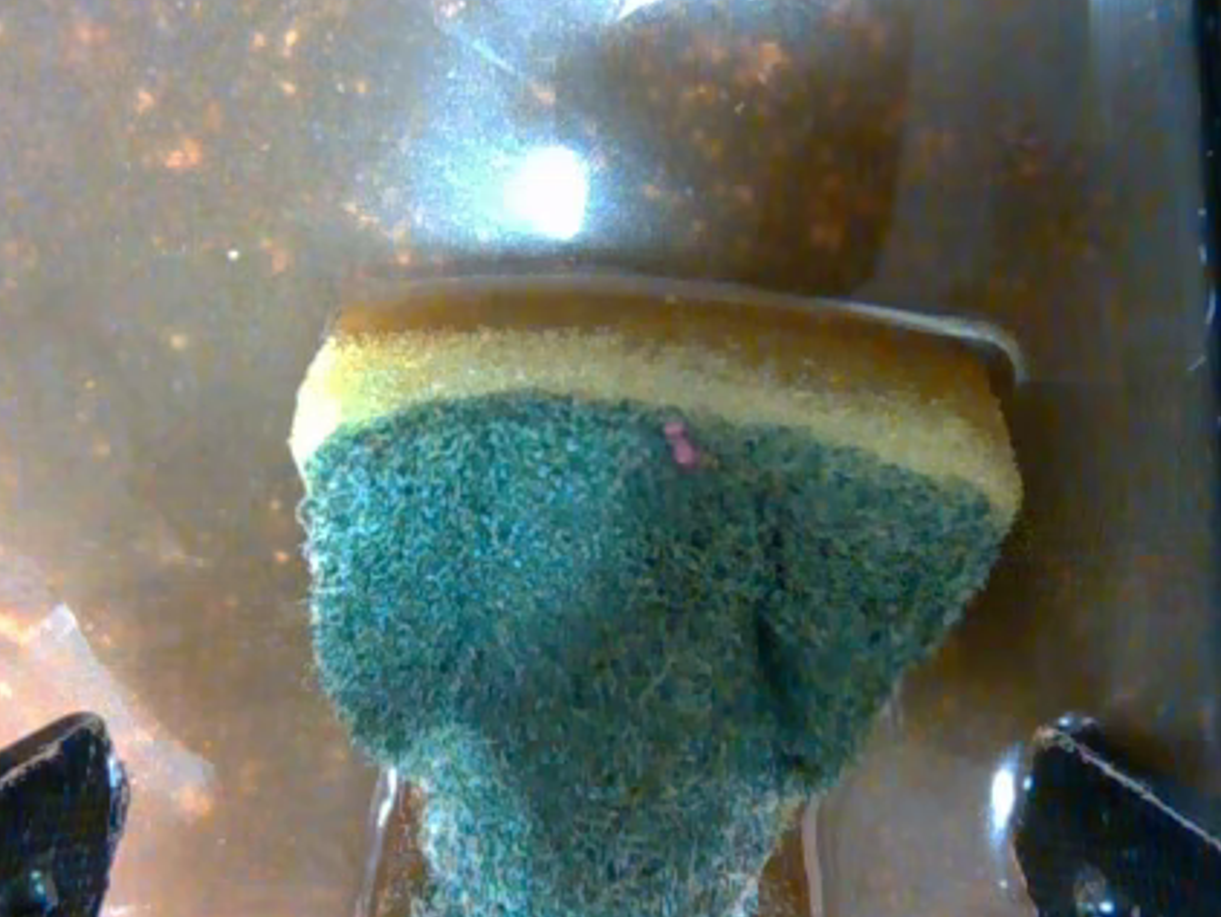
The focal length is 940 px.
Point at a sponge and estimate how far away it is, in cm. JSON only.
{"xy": [661, 510], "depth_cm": 7.4}
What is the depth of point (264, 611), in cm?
10.1
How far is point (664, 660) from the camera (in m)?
0.078
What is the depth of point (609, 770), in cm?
8.1
